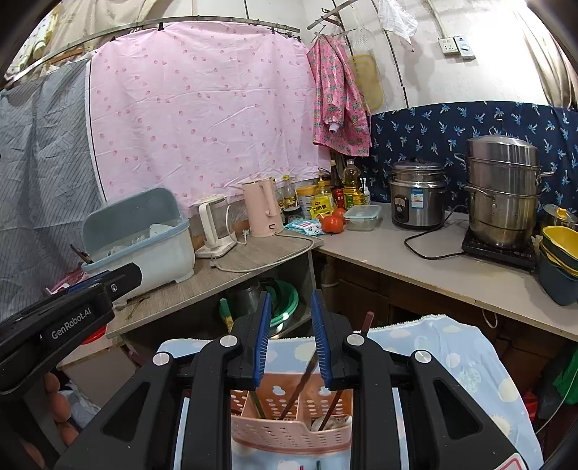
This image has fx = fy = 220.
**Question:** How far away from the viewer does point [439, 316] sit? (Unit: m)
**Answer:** about 0.419 m

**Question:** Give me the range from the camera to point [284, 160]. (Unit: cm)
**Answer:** about 112.9 cm

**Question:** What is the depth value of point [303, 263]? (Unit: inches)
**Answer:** about 35.6 in

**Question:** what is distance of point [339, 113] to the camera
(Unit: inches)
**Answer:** about 38.6 in

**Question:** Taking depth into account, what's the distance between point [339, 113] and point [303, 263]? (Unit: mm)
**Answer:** about 764 mm

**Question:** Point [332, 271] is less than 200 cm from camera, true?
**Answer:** yep

